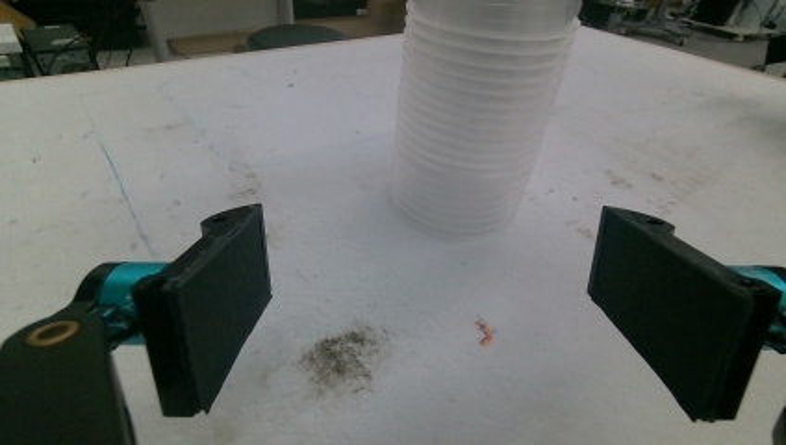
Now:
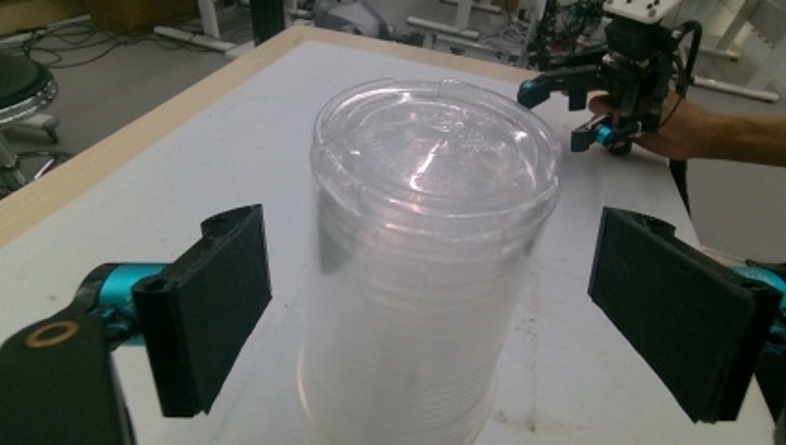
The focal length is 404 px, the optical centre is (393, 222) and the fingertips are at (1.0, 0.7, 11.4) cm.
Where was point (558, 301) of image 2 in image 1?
[717, 205]
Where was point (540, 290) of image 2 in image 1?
[699, 192]
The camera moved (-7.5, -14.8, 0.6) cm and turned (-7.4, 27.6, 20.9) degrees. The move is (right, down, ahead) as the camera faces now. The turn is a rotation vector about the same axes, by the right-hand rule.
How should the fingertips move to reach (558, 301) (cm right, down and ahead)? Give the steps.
Same point in image 1: (717, 205)
Lens distortion: small
With the camera's turn undone = (717, 205) rotated by (7.4, -27.6, -20.9) degrees = (450, 98)
Disparity in y = 98 - 301 = -203 px
Pixels from centre = 98 - 222 = -124 px
Depth = (focal length * move down - pixels from centre * move ahead) / disparity = (404 * (-14.8) - (-124) * 0.6) / (-203) = (-5979.2 - (-74.4)) / (-203) = -5904.8 / (-203) = 29.1 cm
Right of the camera = (x - centre x) * depth / focal length = (558 - 393) * 29.1 / 404 = 11.9 cm
Down from the camera = (y - centre y) * depth / focal length = (301 - 222) * 29.1 / 404 = 5.7 cm
Offset = (right, down, depth) - fingertips = (11.9, 5.7, 29.1) - (1.0, 0.7, 11.4) = (10.9, 5.0, 17.7) cm
Between the fingers? no
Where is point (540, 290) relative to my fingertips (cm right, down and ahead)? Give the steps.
Same point in image 1: (699, 192)
Lens distortion: small
With the camera's turn undone = (699, 192) rotated by (7.4, -27.6, -20.9) degrees = (436, 91)
Disparity in y = 91 - 290 = -199 px
Pixels from centre = 91 - 222 = -131 px
Depth = (focal length * move down - pixels from centre * move ahead) / disparity = (404 * (-14.8) - (-131) * 0.6) / (-199) = (-5979.2 - (-78.6)) / (-199) = -5900.6 / (-199) = 29.7 cm
Right of the camera = (x - centre x) * depth / focal length = (540 - 393) * 29.7 / 404 = 10.8 cm
Down from the camera = (y - centre y) * depth / focal length = (290 - 222) * 29.7 / 404 = 5.0 cm
Offset = (right, down, depth) - fingertips = (10.8, 5.0, 29.7) - (1.0, 0.7, 11.4) = (9.8, 4.3, 18.3) cm
Between the fingers? no
